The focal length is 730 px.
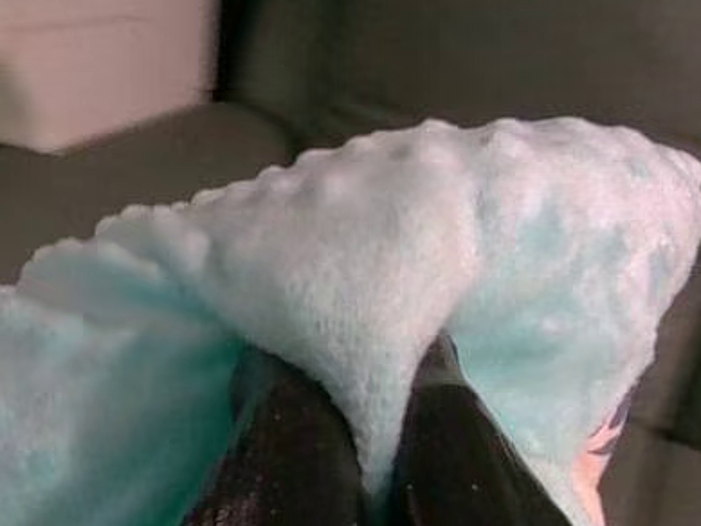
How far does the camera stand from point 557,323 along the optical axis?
0.115m

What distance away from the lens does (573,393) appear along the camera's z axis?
0.401 feet

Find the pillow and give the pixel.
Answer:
(411, 271)

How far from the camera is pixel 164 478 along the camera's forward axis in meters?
0.094

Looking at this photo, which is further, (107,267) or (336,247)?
(107,267)

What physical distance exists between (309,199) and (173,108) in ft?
3.255

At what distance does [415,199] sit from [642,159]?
0.199ft

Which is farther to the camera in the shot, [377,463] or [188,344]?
[188,344]

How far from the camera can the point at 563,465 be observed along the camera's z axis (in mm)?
123

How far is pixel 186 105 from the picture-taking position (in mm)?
1061

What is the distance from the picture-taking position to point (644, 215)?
0.413ft

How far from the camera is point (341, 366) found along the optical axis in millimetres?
73

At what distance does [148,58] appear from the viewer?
3.129 ft

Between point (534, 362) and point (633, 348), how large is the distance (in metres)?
0.020

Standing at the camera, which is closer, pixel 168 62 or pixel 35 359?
pixel 35 359

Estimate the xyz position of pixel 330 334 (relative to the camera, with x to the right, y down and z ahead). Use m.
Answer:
(-0.002, 0.007, 0.075)

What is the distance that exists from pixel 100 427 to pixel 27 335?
0.024 m

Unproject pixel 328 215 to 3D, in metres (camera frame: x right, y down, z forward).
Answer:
(-0.003, -0.006, 0.091)
